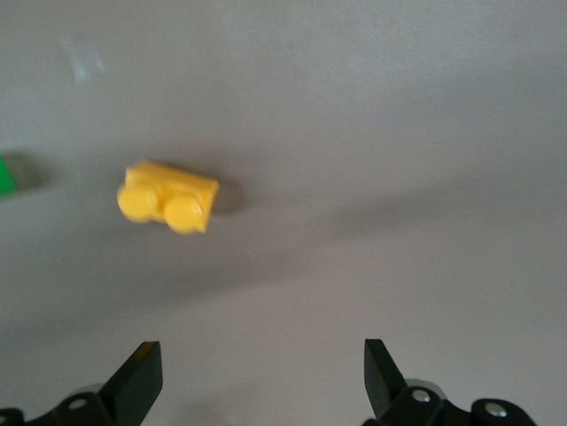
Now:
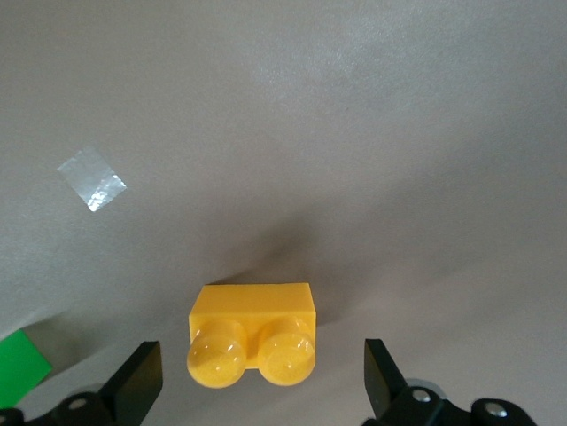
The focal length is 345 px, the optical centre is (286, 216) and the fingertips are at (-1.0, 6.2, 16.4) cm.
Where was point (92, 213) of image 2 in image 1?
[74, 83]
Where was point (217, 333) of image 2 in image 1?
[143, 185]
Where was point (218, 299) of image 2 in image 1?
[150, 168]
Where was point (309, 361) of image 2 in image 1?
[197, 220]
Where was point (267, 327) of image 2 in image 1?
[178, 193]
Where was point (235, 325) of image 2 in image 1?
[157, 185]
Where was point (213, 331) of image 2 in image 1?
[141, 184]
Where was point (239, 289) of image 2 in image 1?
[168, 168]
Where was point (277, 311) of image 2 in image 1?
[188, 187]
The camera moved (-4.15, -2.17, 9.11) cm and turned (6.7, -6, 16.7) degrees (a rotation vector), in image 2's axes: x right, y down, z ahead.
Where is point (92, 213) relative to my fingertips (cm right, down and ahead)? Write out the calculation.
Same point in image 1: (74, 83)
Lens distortion: small
Without the rotation = (74, 83) rotated by (-6.7, 6, -16.7) degrees = (105, 188)
Shift in y = 188 - 213 = -25 px
Pixels from centre = 188 - 216 = -28 px
Depth = (focal length * move down - pixels from centre * move ahead) / shift = (345 * (-2.17) - (-28) * 9.11) / (-25) = (-748.65 - (-255.08)) / (-25) = -493.57 / (-25) = 19.7 cm
Right of the camera = (x - centre x) * depth / focal length = (92 - 286) * 19.7 / 345 = -11.1 cm
Down from the camera = (y - centre y) * depth / focal length = (213 - 216) * 19.7 / 345 = -0.2 cm
Offset = (right, down, depth) - fingertips = (-11.1, -0.2, 19.7) - (-1.0, 6.2, 16.4) = (-10.1, -6.4, 3.3) cm
Between the fingers? no
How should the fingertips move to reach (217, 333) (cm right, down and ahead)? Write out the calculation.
Same point in image 1: (143, 185)
Lens distortion: small
Without the rotation = (143, 185) rotated by (-6.7, 6, -16.7) degrees = (186, 261)
Shift in y = 261 - 333 = -72 px
Pixels from centre = 261 - 216 = 45 px
Depth = (focal length * move down - pixels from centre * move ahead) / shift = (345 * (-2.17) - 45 * 9.11) / (-72) = (-748.65 - 409.95) / (-72) = -1158.6 / (-72) = 16.1 cm
Right of the camera = (x - centre x) * depth / focal length = (217 - 286) * 16.1 / 345 = -3.2 cm
Down from the camera = (y - centre y) * depth / focal length = (333 - 216) * 16.1 / 345 = 5.5 cm
Offset = (right, down, depth) - fingertips = (-3.2, 5.5, 16.1) - (-1.0, 6.2, 16.4) = (-2.2, -0.7, -0.3) cm
Between the fingers? maybe
